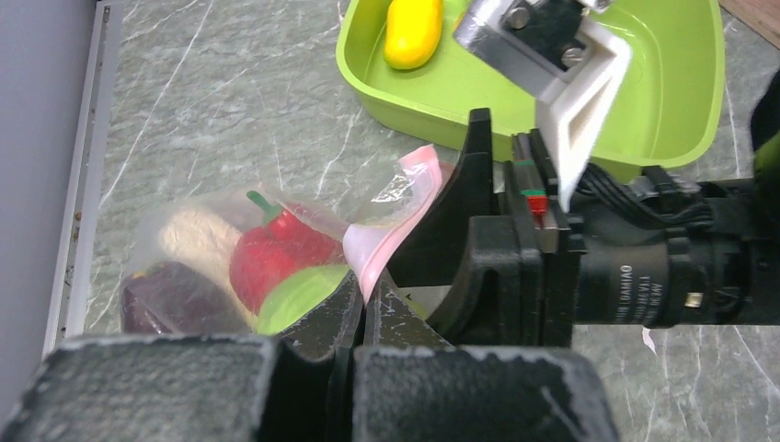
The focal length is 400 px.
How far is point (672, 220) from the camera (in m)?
0.14
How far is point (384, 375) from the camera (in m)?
0.03
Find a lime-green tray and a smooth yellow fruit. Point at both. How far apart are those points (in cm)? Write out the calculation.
Lime-green tray: at (661, 122), depth ≈ 41.3 cm
Smooth yellow fruit: at (420, 36), depth ≈ 43.4 cm
Difference in the image plane ≈ 27.1 cm
Depth difference = 43.4 - 41.3 = 2.1 cm
Straight-line distance = sqrt(difference in the image plane^2 + depth difference^2) = sqrt(27.1^2 + 2.1^2) = 27.2 cm
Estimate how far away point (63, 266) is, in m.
0.40
